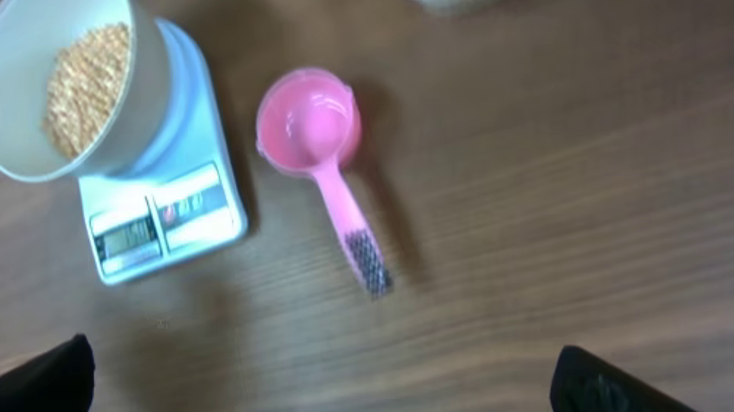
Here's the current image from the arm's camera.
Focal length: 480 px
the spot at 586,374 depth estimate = 8.8 centimetres
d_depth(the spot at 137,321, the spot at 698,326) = 12.0 centimetres
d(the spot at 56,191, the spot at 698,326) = 52.4 centimetres
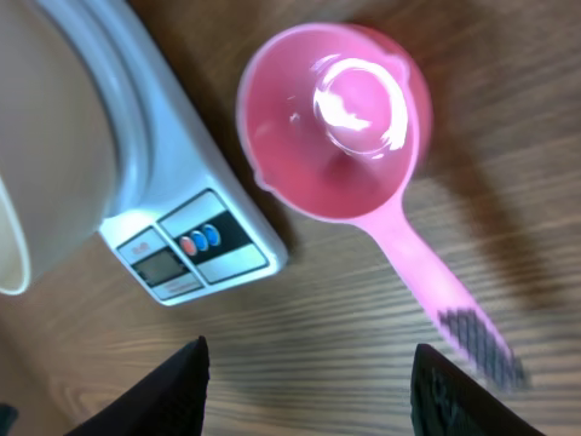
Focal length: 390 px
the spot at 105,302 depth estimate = 42.8 centimetres
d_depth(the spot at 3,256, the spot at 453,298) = 9.9 centimetres
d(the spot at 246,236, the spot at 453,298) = 11.5 centimetres
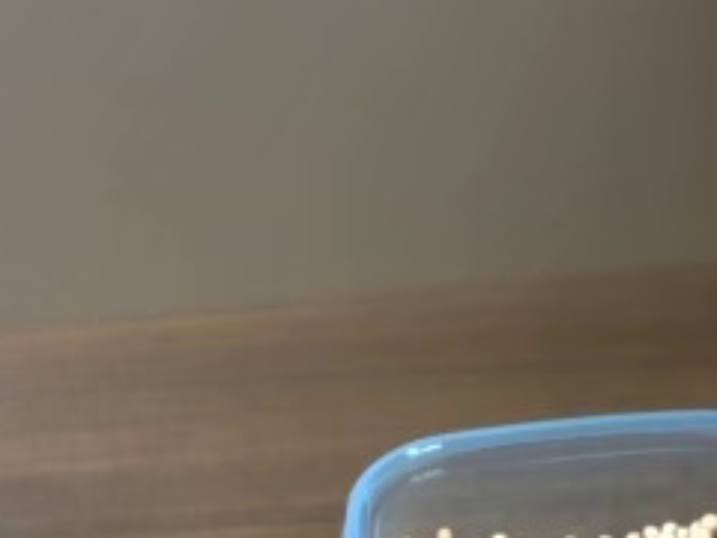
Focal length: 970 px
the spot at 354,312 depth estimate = 62.2 centimetres
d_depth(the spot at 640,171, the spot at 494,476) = 27.4 centimetres
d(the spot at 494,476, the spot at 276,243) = 31.6 centimetres
